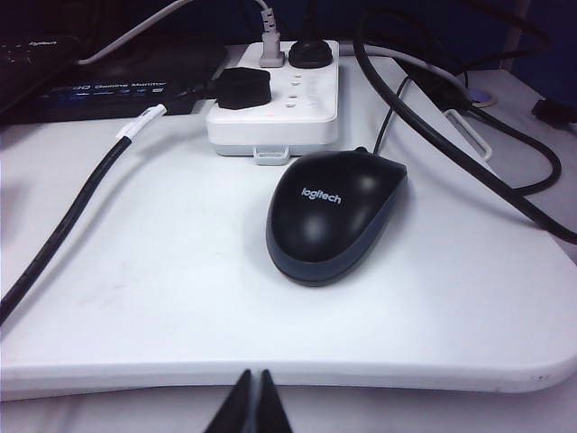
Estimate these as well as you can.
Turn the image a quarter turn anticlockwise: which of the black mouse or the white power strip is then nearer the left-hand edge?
the white power strip

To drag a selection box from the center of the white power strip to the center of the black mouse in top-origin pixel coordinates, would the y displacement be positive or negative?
positive

